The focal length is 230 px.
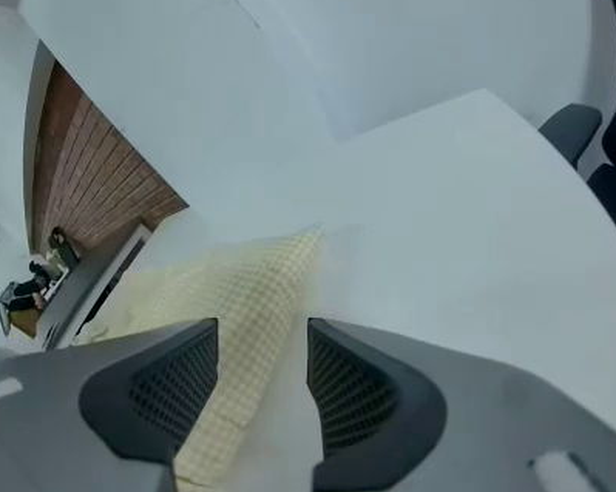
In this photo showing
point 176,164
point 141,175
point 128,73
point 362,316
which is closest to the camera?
point 362,316

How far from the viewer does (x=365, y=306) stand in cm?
16.1

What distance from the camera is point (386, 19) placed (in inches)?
11.02

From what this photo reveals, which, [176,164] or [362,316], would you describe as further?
[176,164]

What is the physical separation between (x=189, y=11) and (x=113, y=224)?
4.498 ft

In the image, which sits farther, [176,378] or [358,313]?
[358,313]

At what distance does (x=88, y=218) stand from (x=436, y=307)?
70.97 inches

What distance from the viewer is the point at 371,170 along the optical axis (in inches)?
10.16

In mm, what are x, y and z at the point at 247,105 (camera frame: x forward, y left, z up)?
(320, 91, 224)

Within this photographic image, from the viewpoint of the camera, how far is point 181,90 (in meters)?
0.30

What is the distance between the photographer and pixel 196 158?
418mm

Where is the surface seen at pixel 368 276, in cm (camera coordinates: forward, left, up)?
(17.4, -4.4, -2.3)

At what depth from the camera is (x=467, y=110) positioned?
237mm

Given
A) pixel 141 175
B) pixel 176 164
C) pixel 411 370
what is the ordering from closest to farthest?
pixel 411 370
pixel 176 164
pixel 141 175

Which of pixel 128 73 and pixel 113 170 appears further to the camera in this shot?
pixel 113 170

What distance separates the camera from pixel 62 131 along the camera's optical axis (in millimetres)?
594

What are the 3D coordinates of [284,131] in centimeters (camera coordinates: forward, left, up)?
(35.1, 3.4, 18.6)

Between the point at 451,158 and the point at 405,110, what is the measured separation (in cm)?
26.8

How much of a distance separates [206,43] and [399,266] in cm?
38.0

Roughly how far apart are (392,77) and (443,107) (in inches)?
5.97

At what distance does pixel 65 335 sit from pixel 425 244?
1.16 metres

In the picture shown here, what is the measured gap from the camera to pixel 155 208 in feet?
2.97

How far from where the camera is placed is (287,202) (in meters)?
0.31
